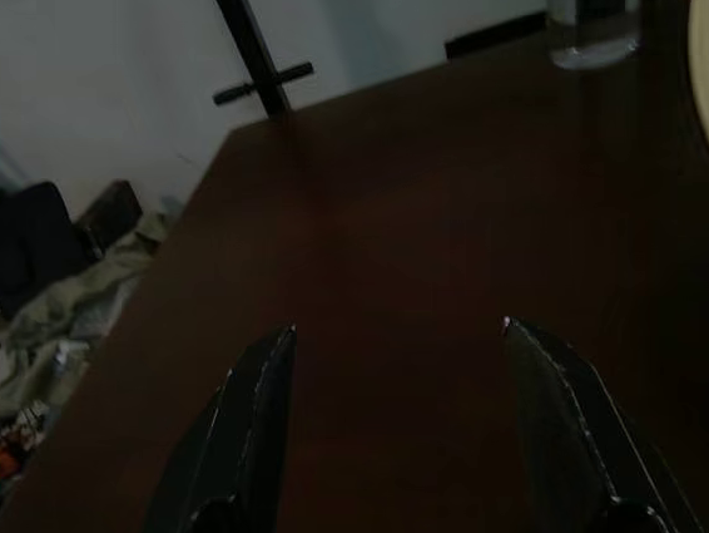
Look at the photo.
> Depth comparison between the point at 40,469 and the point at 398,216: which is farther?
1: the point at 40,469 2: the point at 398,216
2
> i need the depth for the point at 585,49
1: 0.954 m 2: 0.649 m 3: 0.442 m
3
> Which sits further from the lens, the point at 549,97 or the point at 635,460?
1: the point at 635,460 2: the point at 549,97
2
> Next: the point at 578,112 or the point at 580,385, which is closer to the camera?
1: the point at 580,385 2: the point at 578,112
1
